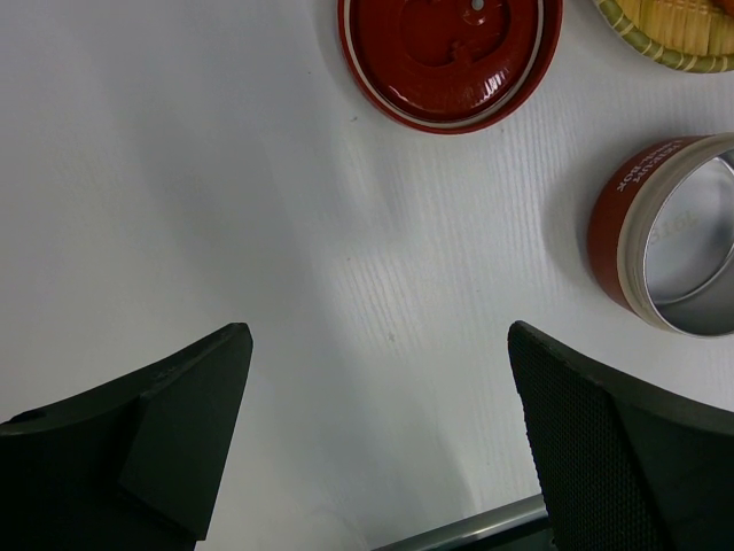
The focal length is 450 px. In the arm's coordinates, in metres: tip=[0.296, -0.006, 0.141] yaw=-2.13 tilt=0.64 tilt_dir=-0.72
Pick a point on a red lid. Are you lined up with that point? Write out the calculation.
Red lid: pixel (444, 66)
Where the gripper would land if lowered vertically: (353, 258)
Gap right in the picture ≈ 0.050 m
Gap up in the picture ≈ 0.107 m
Picture right, in the arm's axes = (cos(yaw), sin(yaw)) = (cos(-2.13), sin(-2.13)) = (-0.531, -0.848)
Picture up, in the arm's axes = (-sin(yaw), cos(yaw)) = (0.848, -0.531)
Move = gap right × picture right + gap up × picture up = 0.050 × (-0.531, -0.848) + 0.107 × (0.848, -0.531) = (0.064, -0.099) m
Target = tip + move = (0.296, -0.006) + (0.064, -0.099) = (0.360, -0.105) m
Length of the move = √(0.064² + (-0.099)²) = 0.118 m
Lined up (within 0.02 m)? 0.118 ≥ 0.02, so no
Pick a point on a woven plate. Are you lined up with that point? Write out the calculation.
Woven plate: pixel (686, 35)
Where the gripper would land if lowered vertically: (353, 258)
Gap right in the picture ≈ 0.184 m
Gap up in the picture ≈ 0.124 m
Picture right, in the arm's axes = (cos(yaw), sin(yaw)) = (cos(-2.13), sin(-2.13)) = (-0.531, -0.848)
Picture up, in the arm's axes = (-sin(yaw), cos(yaw)) = (0.848, -0.531)
Move = gap right × picture right + gap up × picture up = 0.184 × (-0.531, -0.848) + 0.124 × (0.848, -0.531) = (0.007, -0.222) m
Target = tip + move = (0.296, -0.006) + (0.007, -0.222) = (0.303, -0.228) m
Length of the move = √(0.007² + (-0.222)²) = 0.222 m
Lined up (within 0.02 m)? 0.222 ≥ 0.02, so no
